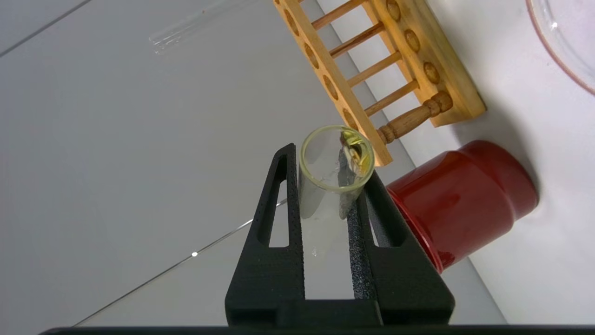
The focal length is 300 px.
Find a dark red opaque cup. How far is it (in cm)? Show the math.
Pixel: (461, 198)
Edge pixels: (440, 154), (493, 240)
Apparent span = sqrt((493 - 440)^2 + (240 - 154)^2) = 101 px
Actual span: about 7.6 cm
Depth = focal length * actual span / apparent span = 300 * 7.6 / 101 = 22.6 cm
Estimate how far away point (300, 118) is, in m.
0.439
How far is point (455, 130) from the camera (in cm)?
27.8
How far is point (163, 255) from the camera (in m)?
0.452
